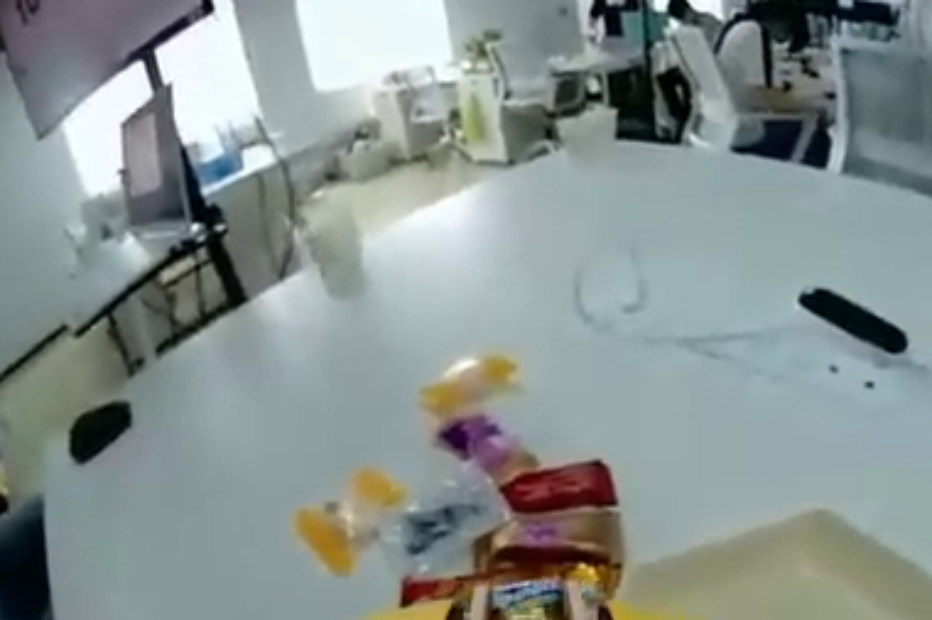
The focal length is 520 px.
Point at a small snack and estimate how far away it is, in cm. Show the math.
Location: (469, 381)
Edge pixels: (423, 406), (513, 361)
Size in the image = √((513 − 423)² + (406 − 361)²) = 101 px
Actual size ≈ 8.2 cm
Distance = focal length × actual size / size in the image = 520 × 8.2 / 101 = 42.2 cm
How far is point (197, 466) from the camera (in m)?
0.40
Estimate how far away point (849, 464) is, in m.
0.30
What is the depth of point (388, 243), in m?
0.74
